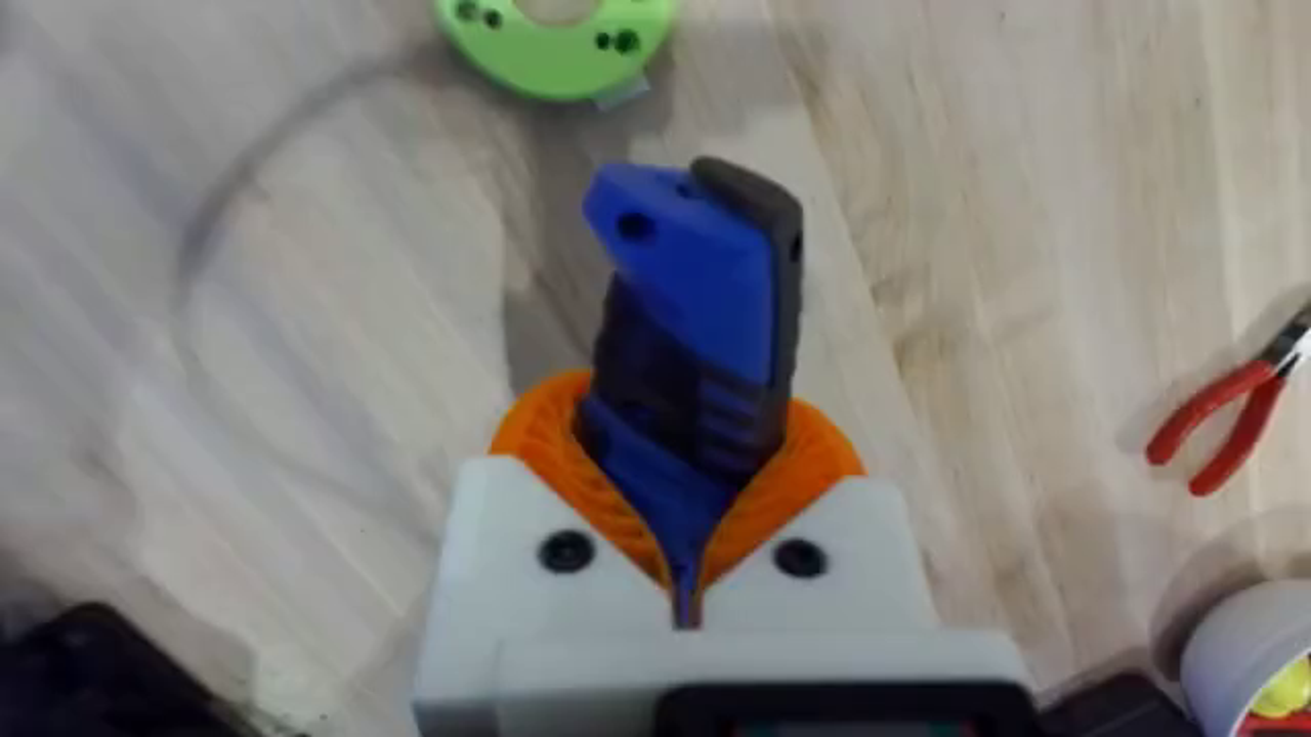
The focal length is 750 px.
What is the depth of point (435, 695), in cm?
11.0
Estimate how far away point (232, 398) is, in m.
0.32
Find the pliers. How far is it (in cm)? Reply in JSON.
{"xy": [1258, 379], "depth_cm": 42.1}
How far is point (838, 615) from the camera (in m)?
0.13
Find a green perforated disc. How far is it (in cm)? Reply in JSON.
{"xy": [558, 62], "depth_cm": 27.4}
